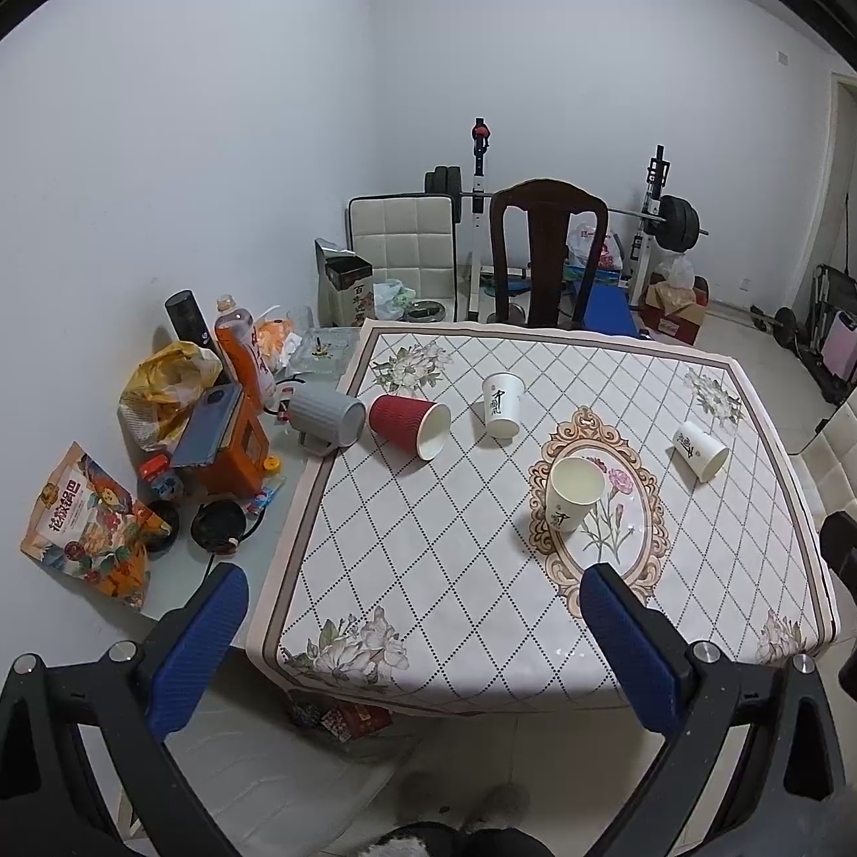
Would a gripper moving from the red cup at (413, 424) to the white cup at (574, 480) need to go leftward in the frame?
no
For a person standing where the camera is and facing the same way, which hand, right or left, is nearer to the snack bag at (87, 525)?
left
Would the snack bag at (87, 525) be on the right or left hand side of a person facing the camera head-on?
right
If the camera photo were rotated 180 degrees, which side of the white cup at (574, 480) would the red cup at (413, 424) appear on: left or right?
right
